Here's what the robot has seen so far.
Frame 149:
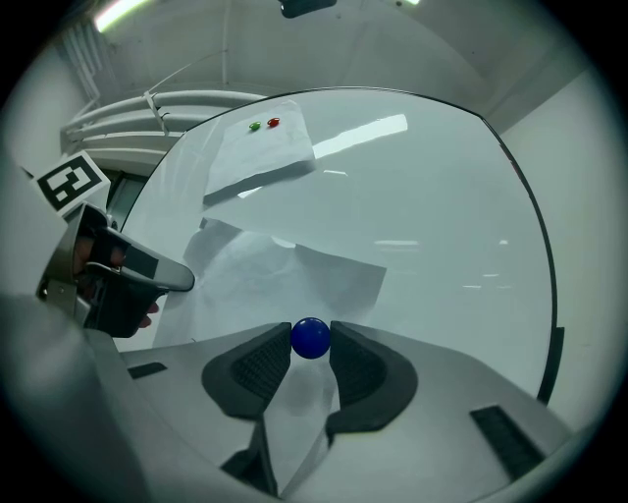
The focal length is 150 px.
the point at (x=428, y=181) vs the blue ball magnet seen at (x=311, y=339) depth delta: 0.061m
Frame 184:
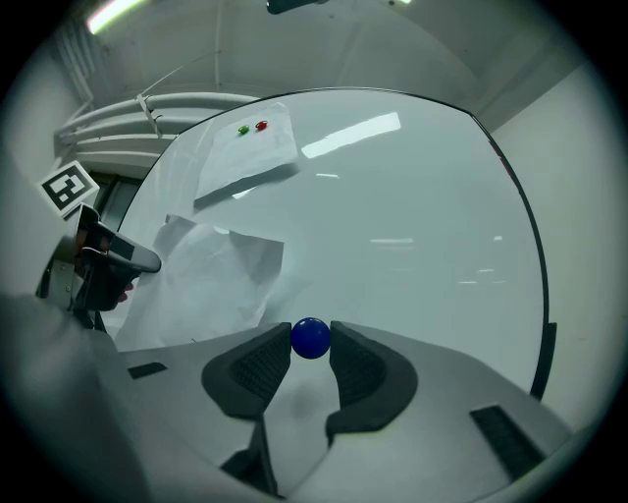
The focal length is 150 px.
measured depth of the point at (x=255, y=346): 0.068m
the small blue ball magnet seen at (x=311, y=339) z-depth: 0.098m
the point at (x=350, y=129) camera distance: 0.222m
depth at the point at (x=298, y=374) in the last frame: 0.116m
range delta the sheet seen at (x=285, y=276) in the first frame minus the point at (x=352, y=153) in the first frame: -0.049m
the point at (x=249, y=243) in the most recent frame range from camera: 0.157m
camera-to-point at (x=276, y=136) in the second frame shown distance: 0.242m
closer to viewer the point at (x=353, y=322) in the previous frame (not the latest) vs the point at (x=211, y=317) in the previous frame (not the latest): the point at (x=353, y=322) in the previous frame (not the latest)
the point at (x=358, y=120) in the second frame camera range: 0.231m
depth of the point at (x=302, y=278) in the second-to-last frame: 0.141m
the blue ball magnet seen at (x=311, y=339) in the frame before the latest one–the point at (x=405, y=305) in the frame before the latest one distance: 0.088m
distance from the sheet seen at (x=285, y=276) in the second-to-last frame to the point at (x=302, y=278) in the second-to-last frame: 0.017m
